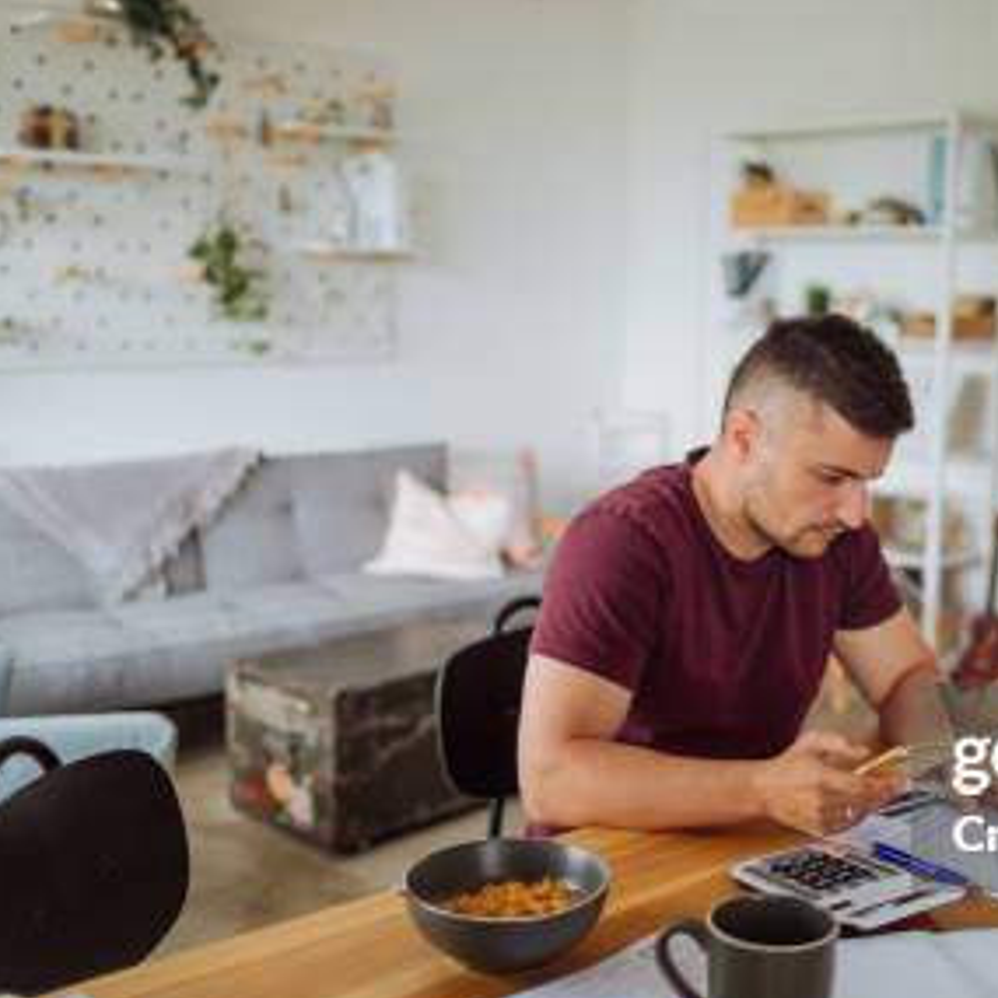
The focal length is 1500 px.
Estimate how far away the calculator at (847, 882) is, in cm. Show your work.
Endpoints: (730, 869), (964, 894)
Physical size ≈ 20.9 cm
Apparent size = √((964 − 730)² + (894 − 869)²) = 235 px
Distance = focal length × physical size ÷ apparent size = 1500 × 20.9 ÷ 235 = 133.4 cm
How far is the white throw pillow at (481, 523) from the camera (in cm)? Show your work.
Endpoints: (449, 508), (515, 508)
Physical size ≈ 21.6 cm
Apparent size = 515 − 449 = 66 px
Distance = focal length × physical size ÷ apparent size = 1500 × 21.6 ÷ 66 = 490.9 cm
